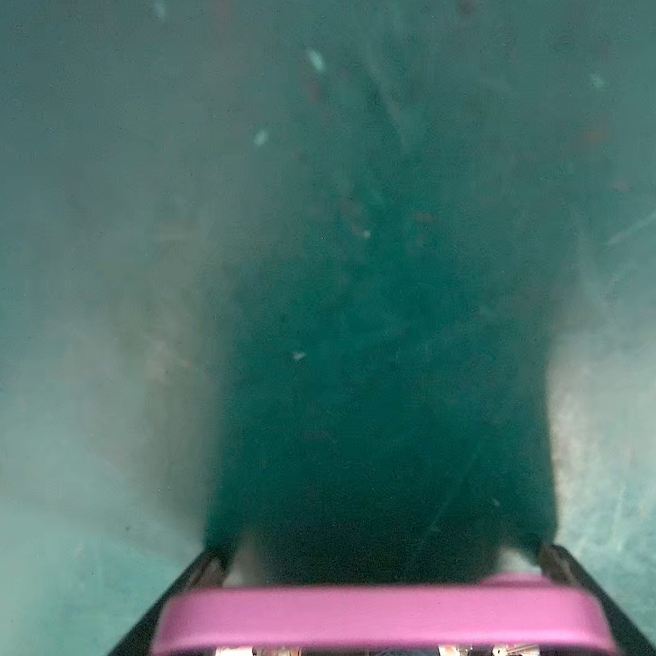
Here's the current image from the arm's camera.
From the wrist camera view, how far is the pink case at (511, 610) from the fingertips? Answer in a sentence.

Distance from the claw tips to the pink case at (511, 610) is estimated at 4.0 cm.

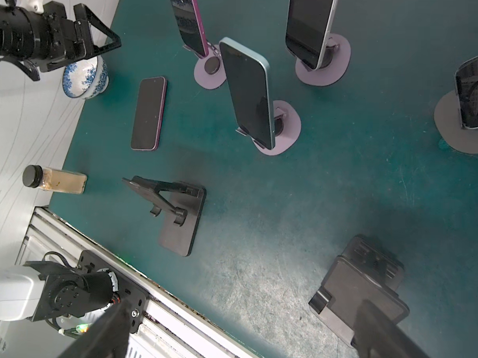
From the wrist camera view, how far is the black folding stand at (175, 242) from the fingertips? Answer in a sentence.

Distance from the claw tips to the black folding stand at (175, 242) is estimated at 40.3 cm.

